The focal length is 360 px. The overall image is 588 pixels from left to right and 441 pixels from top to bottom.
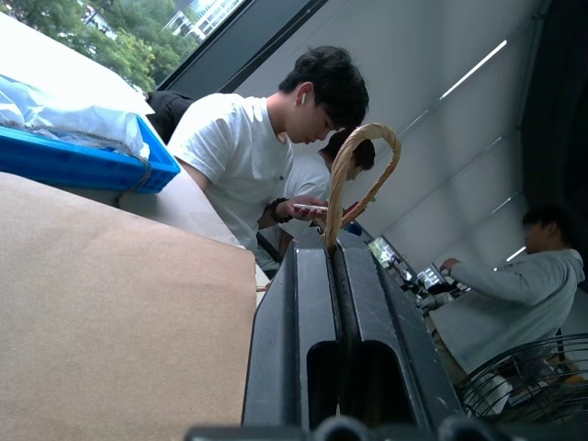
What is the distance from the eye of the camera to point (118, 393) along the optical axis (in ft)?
0.497

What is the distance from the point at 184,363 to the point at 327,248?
13.6 cm

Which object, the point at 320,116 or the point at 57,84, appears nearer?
the point at 57,84

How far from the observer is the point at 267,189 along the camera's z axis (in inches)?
43.80

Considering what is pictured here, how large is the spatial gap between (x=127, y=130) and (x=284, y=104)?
583 mm

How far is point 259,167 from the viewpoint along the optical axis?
1036 mm

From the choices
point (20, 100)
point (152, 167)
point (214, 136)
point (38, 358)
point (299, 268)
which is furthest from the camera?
point (214, 136)

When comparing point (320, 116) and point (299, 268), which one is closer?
point (299, 268)

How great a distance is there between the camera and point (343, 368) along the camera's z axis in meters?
0.063

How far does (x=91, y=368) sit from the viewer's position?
147 mm

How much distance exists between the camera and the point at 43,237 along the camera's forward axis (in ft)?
0.555

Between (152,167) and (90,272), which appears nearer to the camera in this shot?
(90,272)

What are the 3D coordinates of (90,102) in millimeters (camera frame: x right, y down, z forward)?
(-225, -130, 394)

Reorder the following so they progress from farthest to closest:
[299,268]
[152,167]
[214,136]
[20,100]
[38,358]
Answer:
[214,136], [152,167], [20,100], [38,358], [299,268]

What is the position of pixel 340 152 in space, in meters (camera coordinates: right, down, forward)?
(0.011, -0.017, 0.089)

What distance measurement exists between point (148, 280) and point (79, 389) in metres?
0.065

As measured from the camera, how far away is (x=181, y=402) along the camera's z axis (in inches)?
6.65

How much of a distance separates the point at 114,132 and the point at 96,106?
4.0cm

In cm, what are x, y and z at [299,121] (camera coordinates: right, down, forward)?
(1.3, -26.5, 97.0)

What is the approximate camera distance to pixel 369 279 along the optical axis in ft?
0.235

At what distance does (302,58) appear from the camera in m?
0.929

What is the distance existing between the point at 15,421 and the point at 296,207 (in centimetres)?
98.9

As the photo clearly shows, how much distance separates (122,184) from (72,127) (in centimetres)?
10.9
